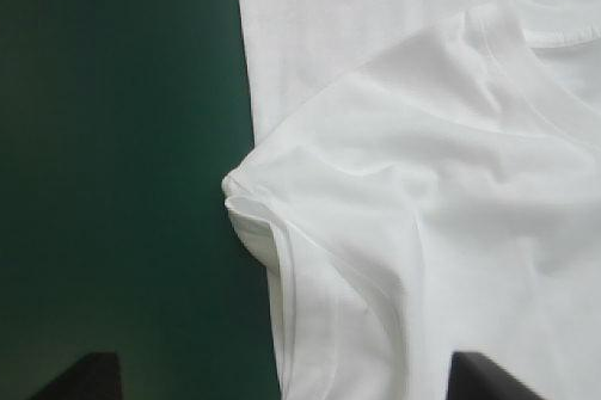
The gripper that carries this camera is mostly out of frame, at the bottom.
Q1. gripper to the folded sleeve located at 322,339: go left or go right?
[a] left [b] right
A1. b

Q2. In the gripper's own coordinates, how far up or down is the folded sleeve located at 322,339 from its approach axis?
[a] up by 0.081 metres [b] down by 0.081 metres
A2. b

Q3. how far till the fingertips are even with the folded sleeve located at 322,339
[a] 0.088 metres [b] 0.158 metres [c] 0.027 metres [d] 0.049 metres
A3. b

